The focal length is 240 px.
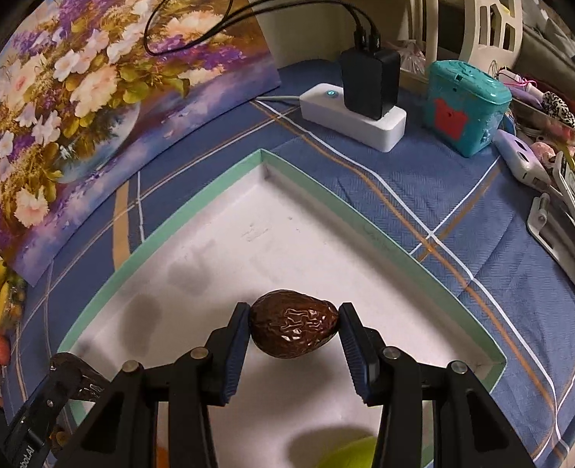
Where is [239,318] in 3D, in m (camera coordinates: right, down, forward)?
(-0.021, 0.037, 0.098)

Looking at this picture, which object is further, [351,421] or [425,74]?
[425,74]

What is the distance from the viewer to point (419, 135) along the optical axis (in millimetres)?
210

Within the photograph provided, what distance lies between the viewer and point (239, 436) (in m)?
0.11

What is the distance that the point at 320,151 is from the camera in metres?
0.22

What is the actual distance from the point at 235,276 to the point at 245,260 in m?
0.01

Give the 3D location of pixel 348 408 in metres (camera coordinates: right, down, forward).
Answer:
(0.035, 0.102, 0.108)

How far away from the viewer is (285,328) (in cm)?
9.9

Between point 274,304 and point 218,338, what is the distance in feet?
0.10

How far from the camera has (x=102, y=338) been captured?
0.16 metres

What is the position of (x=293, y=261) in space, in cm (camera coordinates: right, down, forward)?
(0.4, 1.9, 16.2)

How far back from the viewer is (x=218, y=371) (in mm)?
67

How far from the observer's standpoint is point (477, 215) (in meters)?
0.15

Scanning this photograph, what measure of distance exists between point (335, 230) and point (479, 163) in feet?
0.60

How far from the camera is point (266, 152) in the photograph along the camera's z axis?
178 millimetres

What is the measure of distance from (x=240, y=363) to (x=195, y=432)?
44 millimetres

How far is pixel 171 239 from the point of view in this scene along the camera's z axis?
0.18 m

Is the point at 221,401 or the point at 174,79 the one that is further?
the point at 174,79

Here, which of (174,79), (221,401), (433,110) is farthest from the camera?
(174,79)

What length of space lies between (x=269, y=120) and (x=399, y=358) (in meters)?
0.28

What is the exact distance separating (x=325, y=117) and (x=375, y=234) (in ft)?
0.53

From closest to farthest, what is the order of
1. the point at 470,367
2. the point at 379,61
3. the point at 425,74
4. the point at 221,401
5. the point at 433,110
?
the point at 221,401 < the point at 470,367 < the point at 379,61 < the point at 433,110 < the point at 425,74
